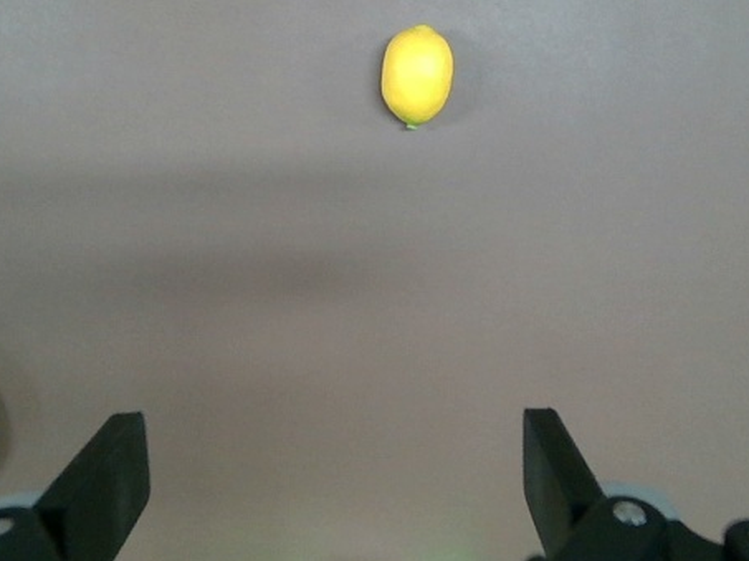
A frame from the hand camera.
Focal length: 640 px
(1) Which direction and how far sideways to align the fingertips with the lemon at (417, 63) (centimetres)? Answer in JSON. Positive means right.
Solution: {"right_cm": 4.7}
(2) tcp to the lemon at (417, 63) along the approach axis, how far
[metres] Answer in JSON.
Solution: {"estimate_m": 0.401}
